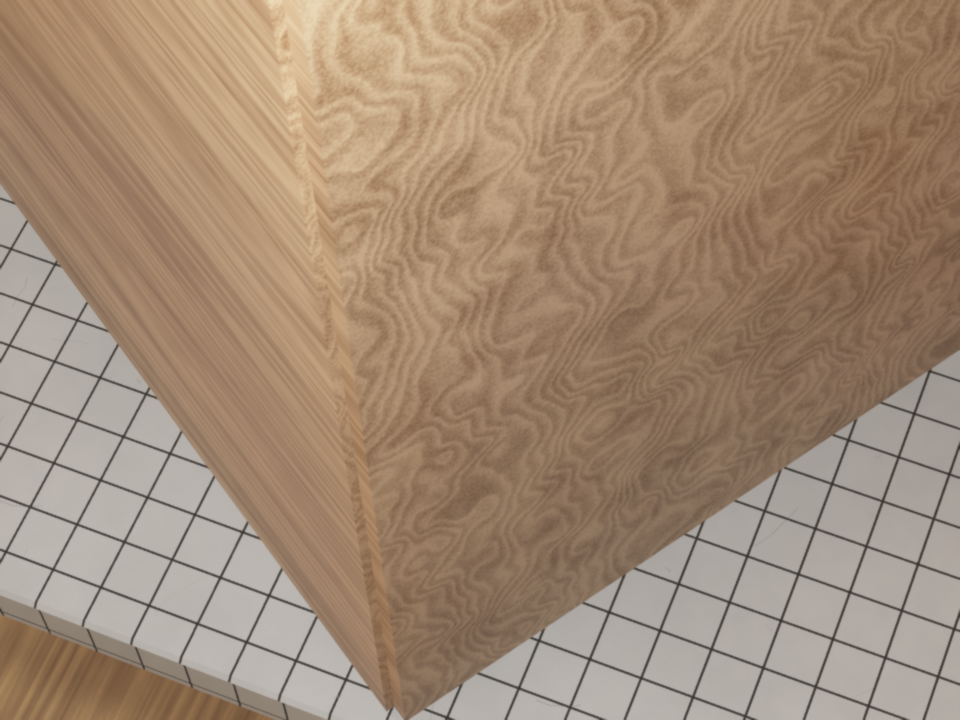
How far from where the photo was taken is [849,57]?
0.718 metres

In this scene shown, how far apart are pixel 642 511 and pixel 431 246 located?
27.5cm

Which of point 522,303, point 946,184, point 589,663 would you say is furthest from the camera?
point 589,663

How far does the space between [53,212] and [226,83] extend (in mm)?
362

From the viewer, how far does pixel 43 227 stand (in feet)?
3.272

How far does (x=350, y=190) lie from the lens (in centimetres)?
60.2

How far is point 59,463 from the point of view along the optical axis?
0.970 m

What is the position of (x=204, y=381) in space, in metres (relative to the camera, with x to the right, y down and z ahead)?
(-0.097, 0.008, 0.868)

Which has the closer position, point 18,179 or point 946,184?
point 946,184

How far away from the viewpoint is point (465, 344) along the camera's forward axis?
0.705 m

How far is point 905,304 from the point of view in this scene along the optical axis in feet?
2.972

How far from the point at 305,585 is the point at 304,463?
0.458ft

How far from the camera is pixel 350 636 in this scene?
89.5 cm

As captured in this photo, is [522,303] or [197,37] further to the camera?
[522,303]

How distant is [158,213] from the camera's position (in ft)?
2.536

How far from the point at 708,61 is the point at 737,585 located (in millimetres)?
321

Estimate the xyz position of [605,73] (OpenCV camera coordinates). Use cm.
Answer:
(3.3, -7.4, 63.6)

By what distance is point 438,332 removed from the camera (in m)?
0.689

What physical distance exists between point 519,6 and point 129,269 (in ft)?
1.062

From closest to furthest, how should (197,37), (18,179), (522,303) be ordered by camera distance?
(197,37)
(522,303)
(18,179)

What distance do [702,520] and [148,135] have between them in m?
0.319

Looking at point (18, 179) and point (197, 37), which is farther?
point (18, 179)

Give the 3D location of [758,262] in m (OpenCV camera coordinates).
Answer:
(0.090, -0.031, 0.792)
